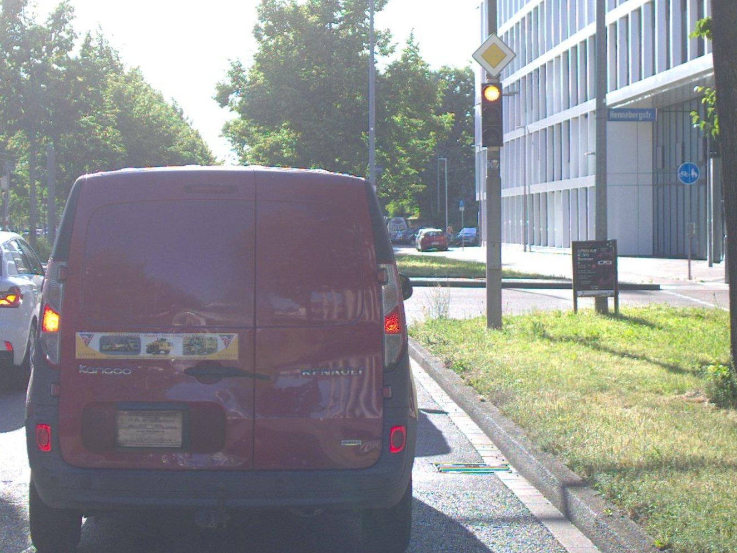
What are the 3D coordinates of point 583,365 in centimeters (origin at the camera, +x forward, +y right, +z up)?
(1841, 206, -84)

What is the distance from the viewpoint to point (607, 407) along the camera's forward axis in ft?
46.6

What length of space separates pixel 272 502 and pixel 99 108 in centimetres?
6177

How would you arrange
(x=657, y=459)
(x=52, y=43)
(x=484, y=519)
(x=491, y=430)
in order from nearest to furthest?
(x=484, y=519), (x=657, y=459), (x=491, y=430), (x=52, y=43)

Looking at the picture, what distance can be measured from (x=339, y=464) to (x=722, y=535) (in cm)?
175

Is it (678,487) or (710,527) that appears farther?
(678,487)

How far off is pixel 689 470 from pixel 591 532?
1327mm

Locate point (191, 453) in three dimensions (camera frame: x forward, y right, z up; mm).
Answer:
(8176, -759, -752)

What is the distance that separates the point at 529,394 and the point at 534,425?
7.37ft

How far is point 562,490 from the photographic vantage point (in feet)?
35.6

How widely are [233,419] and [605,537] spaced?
223cm

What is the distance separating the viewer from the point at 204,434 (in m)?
8.18

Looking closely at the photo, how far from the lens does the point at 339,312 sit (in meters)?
8.26

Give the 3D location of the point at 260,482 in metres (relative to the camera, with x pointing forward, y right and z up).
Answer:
(8.19, -0.47, -0.88)

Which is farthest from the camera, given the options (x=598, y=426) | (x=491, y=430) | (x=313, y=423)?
(x=491, y=430)

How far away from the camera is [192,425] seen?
8.19 metres

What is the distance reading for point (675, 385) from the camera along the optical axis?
1669cm

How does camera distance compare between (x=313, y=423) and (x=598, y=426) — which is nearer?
(x=313, y=423)

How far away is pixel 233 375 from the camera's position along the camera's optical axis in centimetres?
815

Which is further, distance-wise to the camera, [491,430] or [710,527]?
[491,430]

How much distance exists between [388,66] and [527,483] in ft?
183

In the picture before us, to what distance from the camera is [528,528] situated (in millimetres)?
9919

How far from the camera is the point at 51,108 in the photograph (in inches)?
2687
